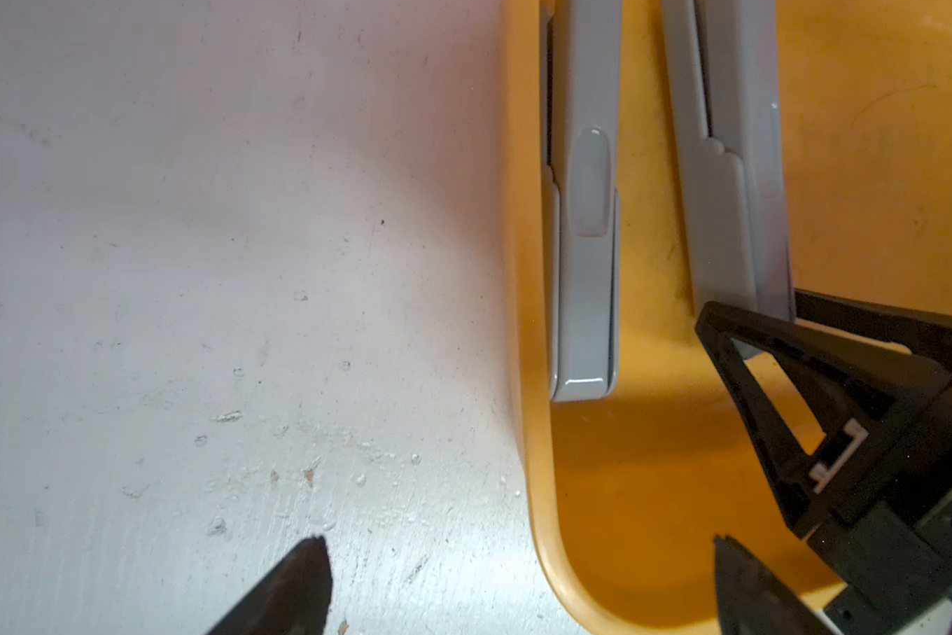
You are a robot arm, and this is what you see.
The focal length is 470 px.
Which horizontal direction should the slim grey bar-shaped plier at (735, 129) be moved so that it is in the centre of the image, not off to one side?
Left.
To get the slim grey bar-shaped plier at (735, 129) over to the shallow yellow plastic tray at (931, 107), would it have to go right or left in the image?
Right.
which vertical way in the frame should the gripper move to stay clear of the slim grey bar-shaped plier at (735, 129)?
Down.
